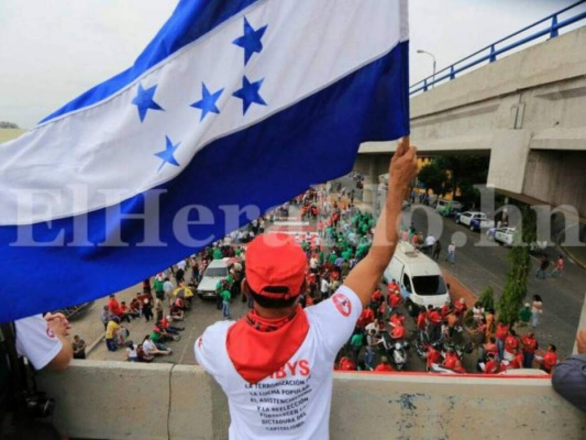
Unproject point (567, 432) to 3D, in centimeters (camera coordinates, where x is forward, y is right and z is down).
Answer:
(264, 179, 139)

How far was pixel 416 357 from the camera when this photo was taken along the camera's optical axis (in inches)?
469

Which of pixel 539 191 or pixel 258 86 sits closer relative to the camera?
pixel 258 86

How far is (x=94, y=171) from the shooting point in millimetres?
2262

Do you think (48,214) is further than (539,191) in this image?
No

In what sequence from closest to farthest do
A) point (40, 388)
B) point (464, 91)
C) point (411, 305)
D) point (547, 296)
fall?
point (40, 388) → point (464, 91) → point (411, 305) → point (547, 296)

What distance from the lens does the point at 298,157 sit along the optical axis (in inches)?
98.7

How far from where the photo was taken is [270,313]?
1531 mm

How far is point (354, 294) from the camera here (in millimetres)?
1788

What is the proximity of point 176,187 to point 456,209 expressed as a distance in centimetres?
3600

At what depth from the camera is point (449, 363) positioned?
30.7 ft

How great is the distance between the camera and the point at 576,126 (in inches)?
244

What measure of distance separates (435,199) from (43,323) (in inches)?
1657

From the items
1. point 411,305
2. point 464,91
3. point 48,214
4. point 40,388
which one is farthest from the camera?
point 411,305

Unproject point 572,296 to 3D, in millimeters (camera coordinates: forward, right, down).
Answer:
(17344, 11997, 3288)

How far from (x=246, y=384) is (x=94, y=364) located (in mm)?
1858

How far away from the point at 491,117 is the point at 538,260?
16.5 meters

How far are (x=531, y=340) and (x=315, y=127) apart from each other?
10.6 meters

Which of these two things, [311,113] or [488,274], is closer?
[311,113]

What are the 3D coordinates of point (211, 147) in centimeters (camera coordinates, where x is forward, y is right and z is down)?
(236, -48, -42)

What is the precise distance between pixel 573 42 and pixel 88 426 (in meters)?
7.73

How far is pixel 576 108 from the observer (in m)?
6.19

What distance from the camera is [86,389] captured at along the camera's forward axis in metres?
2.83
